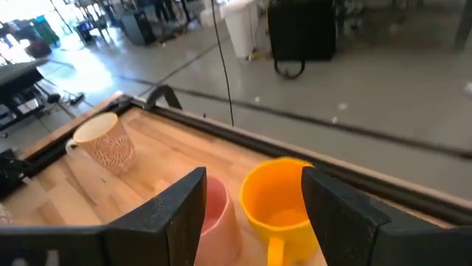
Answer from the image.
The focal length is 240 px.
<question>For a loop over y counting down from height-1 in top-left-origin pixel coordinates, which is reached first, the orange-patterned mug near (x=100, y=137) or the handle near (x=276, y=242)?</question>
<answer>the handle</answer>
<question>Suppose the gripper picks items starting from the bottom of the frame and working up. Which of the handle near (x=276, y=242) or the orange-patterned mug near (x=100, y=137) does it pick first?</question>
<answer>the handle</answer>
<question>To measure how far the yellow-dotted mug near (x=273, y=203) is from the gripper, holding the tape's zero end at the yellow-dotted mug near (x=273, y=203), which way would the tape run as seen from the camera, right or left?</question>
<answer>left</answer>
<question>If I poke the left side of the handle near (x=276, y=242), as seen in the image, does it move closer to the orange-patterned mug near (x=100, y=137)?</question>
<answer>no</answer>
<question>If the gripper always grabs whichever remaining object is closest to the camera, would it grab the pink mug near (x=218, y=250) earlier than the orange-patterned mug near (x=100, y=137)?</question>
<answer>yes</answer>
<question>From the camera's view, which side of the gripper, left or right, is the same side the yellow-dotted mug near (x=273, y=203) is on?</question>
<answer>right</answer>
